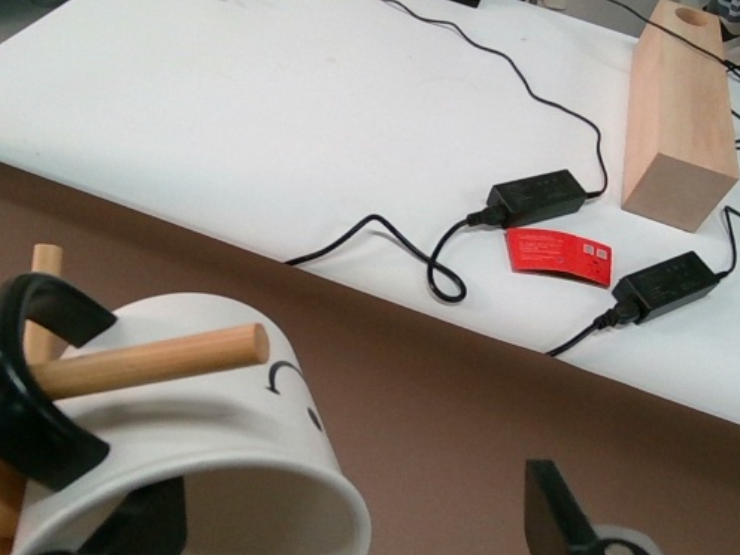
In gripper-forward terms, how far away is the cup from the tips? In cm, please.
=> about 2.1 cm
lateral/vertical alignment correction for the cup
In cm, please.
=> left 2.8 cm, down 2.7 cm
